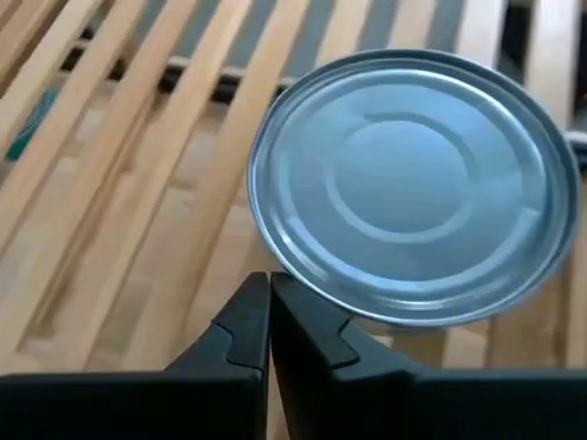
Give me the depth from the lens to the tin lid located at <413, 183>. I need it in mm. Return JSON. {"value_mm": 107}
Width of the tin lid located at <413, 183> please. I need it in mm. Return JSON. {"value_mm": 81}
